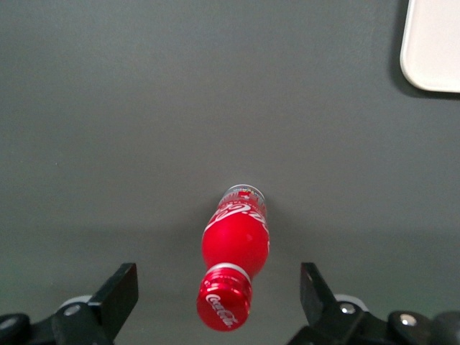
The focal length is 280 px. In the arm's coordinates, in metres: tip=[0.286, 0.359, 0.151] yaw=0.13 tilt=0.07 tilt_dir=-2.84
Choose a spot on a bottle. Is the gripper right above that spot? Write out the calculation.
Bottle: pixel (236, 244)
Going straight down, the gripper lands at: (222, 243)
Gap right in the picture ≈ 0.010 m
Gap up in the picture ≈ -0.001 m
Picture right, in the arm's axes = (cos(yaw), sin(yaw)) = (cos(0.13), sin(0.13)) = (0.992, 0.130)
Picture up, in the arm's axes = (-sin(yaw), cos(yaw)) = (-0.130, 0.992)
Move = gap right × picture right + gap up × picture up = 0.010 × (0.992, 0.130) + (-0.001) × (-0.130, 0.992) = (0.010, 0.000) m
New position = tip + move = (0.286, 0.359) + (0.010, 0.000) = (0.296, 0.359) m
Distance to move = √(0.010² + 0.000²) = 0.010 m
Lined up (within 0.02 m)? 0.010 < 0.02, so yes
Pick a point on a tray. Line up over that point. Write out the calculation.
Tray: pixel (435, 49)
Going straight down, the gripper lands at: (222, 243)
Gap right in the picture ≈ 0.207 m
Gap up in the picture ≈ 0.154 m
Picture right, in the arm's axes = (cos(yaw), sin(yaw)) = (cos(0.13), sin(0.13)) = (0.992, 0.130)
Picture up, in the arm's axes = (-sin(yaw), cos(yaw)) = (-0.130, 0.992)
Move = gap right × picture right + gap up × picture up = 0.207 × (0.992, 0.130) + 0.154 × (-0.130, 0.992) = (0.185, 0.180) m
New position = tip + move = (0.286, 0.359) + (0.185, 0.180) = (0.471, 0.539) m
Distance to move = √(0.185² + 0.180²) = 0.258 m
Lined up before moving (within 0.02 m)? 0.258 ≥ 0.02, so no
